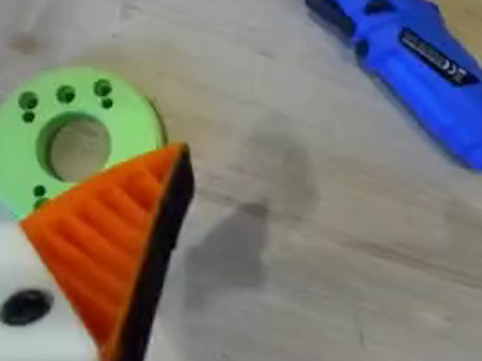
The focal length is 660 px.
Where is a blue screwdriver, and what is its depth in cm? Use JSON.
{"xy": [385, 35], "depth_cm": 36.7}
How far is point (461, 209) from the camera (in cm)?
39.3
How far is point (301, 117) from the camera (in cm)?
39.1
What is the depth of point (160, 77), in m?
0.385
